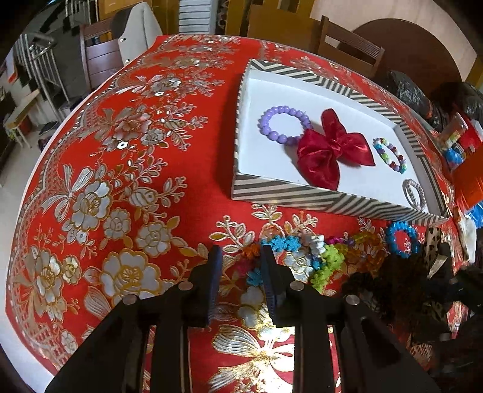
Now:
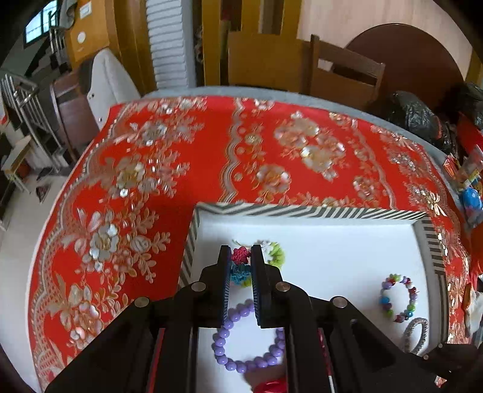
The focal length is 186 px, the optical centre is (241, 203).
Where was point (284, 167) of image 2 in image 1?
hidden
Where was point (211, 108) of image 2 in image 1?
[243, 44]
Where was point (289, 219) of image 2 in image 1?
[303, 83]
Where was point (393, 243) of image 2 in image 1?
[377, 126]
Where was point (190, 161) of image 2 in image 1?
[234, 60]
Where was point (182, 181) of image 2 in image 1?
[230, 66]
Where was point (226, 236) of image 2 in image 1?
[263, 84]
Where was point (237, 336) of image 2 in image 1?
[275, 123]
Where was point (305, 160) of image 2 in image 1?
hidden
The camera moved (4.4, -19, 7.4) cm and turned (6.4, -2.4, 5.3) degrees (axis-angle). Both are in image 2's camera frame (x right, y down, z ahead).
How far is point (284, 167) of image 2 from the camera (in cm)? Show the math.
Match in image 1: hidden, so can't triangulate
Depth: about 24.9 cm
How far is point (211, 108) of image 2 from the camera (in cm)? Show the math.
Match in image 1: (243, 44)
Lens distortion: too large to triangulate
Depth: about 32.8 cm
